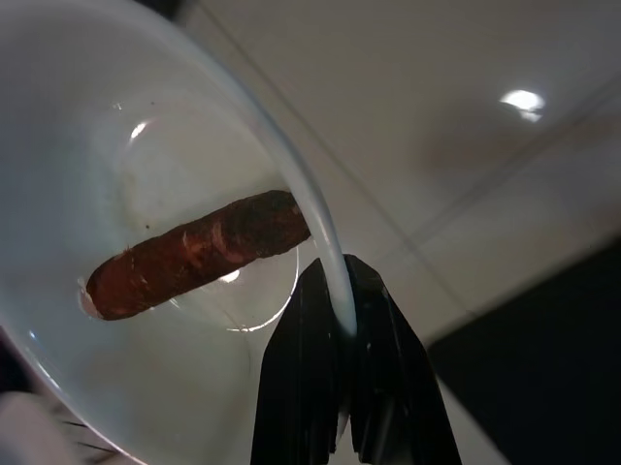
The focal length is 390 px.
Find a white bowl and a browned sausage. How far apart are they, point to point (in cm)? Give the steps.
White bowl: at (145, 144), depth: about 13.6 cm
Browned sausage: at (194, 254), depth: about 11.9 cm
Gap across the image: about 4.4 cm
Depth gap = 13.6 - 11.9 = 1.7 cm
Total distance = sqrt(gap across the image^2 + depth gap^2) = sqrt(4.4^2 + 1.7^2) = 4.7 cm
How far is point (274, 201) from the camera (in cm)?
10.5
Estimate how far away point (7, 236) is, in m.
0.147
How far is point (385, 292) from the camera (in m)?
0.077
